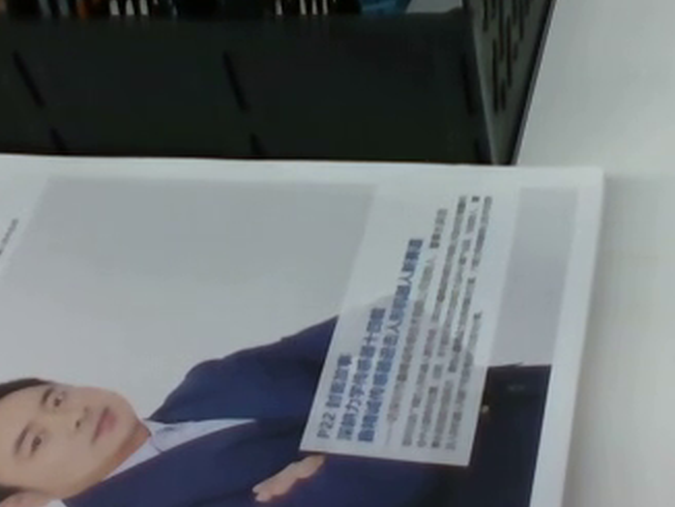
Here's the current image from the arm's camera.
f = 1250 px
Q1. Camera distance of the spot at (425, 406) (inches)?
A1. 14.7 inches

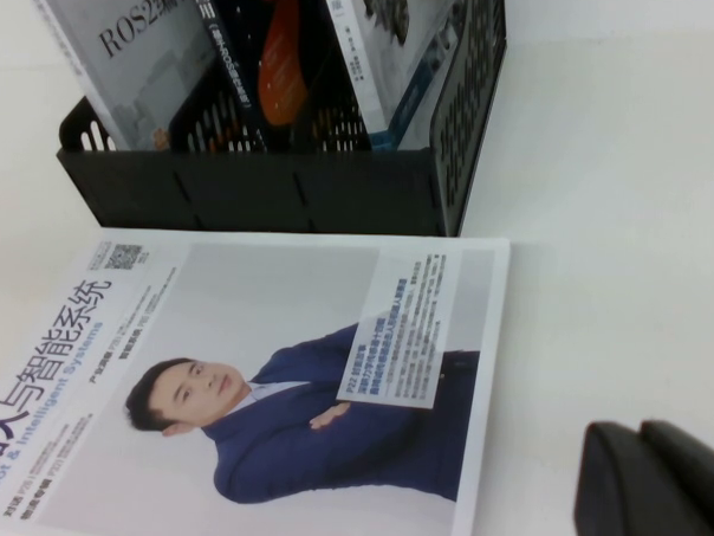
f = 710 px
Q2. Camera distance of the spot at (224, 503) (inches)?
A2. 13.4 inches

